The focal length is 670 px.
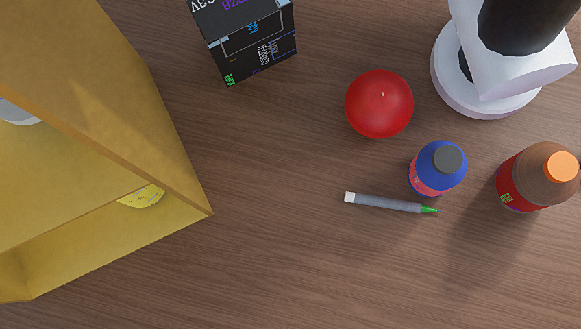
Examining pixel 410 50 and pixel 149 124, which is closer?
pixel 149 124

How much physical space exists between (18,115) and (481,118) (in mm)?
528

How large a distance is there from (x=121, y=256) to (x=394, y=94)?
369 millimetres

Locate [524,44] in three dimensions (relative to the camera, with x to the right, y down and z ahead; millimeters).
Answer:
(218, -111, 620)

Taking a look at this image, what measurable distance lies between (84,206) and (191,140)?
12.22 inches

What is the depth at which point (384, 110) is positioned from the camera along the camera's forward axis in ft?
2.422

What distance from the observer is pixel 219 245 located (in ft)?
2.599

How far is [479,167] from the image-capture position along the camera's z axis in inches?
31.34

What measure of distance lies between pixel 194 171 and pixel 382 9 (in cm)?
30.9

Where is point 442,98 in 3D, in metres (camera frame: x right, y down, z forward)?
(0.184, -0.080, 0.807)

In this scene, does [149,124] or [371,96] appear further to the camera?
[371,96]

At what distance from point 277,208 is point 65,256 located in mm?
258

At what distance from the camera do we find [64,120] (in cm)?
32.3

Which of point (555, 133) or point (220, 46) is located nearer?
point (220, 46)

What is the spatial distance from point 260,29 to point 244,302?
314mm

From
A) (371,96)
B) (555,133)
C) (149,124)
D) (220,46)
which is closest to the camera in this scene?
(149,124)

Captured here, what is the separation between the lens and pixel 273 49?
0.774 metres

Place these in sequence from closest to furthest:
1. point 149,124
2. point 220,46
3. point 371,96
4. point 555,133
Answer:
1. point 149,124
2. point 220,46
3. point 371,96
4. point 555,133

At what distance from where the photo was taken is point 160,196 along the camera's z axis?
0.788 m

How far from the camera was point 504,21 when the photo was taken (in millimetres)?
591

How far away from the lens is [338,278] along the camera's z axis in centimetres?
78.0

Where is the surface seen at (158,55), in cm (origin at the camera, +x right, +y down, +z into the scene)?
(-16.5, -13.6, 83.4)

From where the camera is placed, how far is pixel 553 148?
0.688 m
